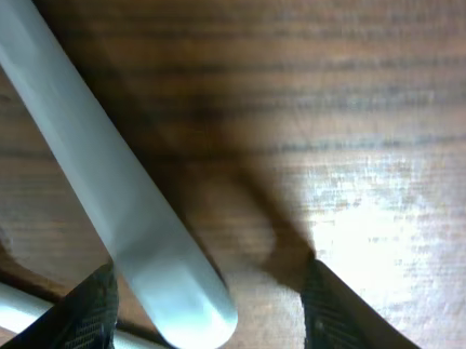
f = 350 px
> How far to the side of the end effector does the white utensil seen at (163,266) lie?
9 mm to the left
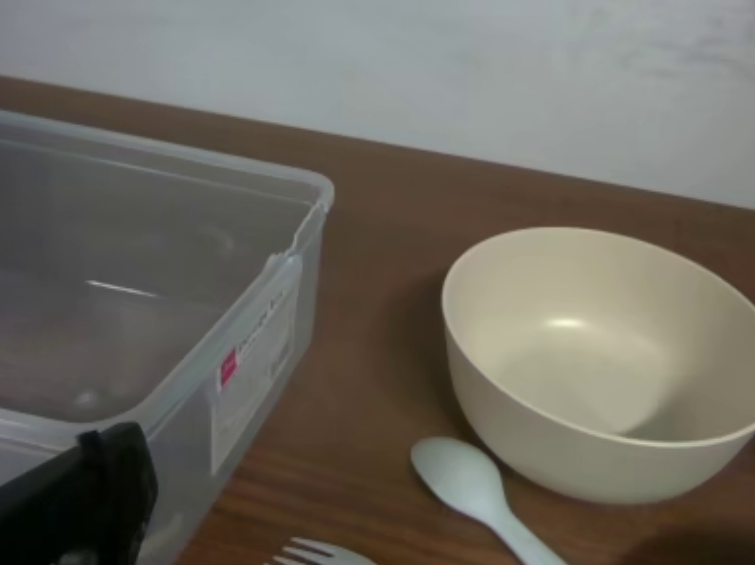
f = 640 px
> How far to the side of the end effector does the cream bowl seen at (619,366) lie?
91 mm to the right
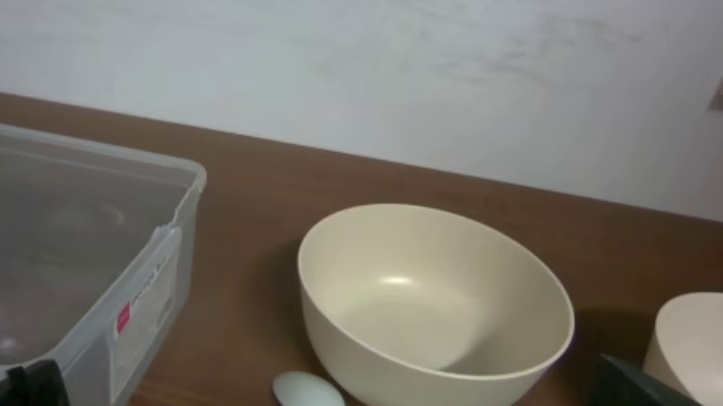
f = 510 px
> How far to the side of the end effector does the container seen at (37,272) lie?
201 mm to the left
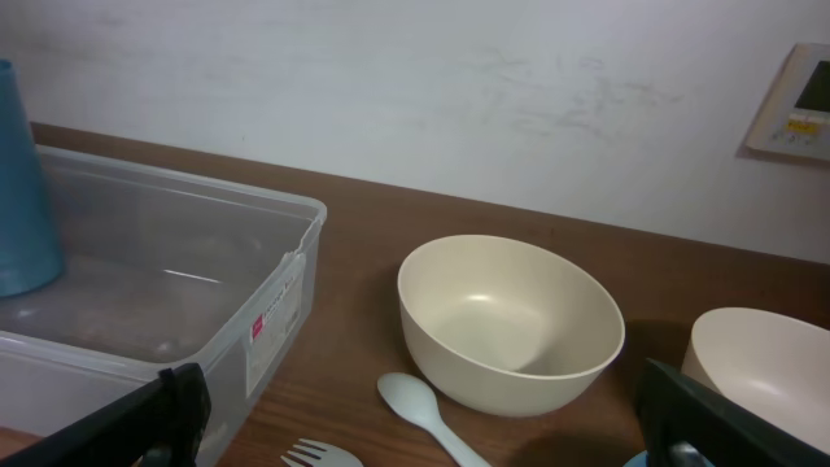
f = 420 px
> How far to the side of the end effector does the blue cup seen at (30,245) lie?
304 mm to the left
